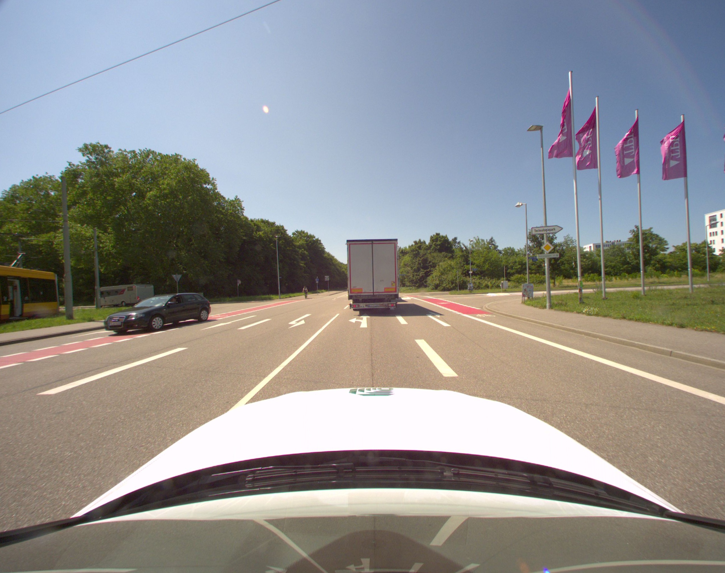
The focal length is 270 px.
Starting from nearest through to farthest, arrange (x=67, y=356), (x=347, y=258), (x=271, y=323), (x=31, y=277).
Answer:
1. (x=67, y=356)
2. (x=271, y=323)
3. (x=347, y=258)
4. (x=31, y=277)

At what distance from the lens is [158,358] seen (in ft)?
19.0

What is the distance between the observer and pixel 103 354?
6.53m

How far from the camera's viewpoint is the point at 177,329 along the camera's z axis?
10579 mm

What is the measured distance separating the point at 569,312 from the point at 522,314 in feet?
5.92

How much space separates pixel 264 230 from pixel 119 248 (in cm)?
2422

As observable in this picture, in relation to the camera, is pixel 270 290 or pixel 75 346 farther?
pixel 270 290

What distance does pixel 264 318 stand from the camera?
44.0 feet

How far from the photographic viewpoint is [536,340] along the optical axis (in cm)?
712

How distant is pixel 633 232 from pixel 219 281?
5723cm

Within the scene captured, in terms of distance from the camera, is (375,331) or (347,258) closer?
(375,331)

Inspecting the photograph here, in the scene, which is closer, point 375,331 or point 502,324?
point 375,331

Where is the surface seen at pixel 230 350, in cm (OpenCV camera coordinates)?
(-330, 156, 654)

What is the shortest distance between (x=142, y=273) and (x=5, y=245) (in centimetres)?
2411

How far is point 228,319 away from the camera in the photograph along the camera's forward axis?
13.5 m

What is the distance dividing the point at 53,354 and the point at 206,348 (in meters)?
4.05

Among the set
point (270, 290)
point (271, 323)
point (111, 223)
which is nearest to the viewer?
point (271, 323)

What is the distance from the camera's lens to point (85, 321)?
572 inches

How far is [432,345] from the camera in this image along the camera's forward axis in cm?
669

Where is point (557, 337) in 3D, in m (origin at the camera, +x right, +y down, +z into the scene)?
(5.11, 1.41, 7.32)

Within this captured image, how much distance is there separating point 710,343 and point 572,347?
2688 millimetres

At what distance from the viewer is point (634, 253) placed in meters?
33.2

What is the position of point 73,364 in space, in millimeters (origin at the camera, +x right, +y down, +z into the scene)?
(-6129, 1648, 5656)
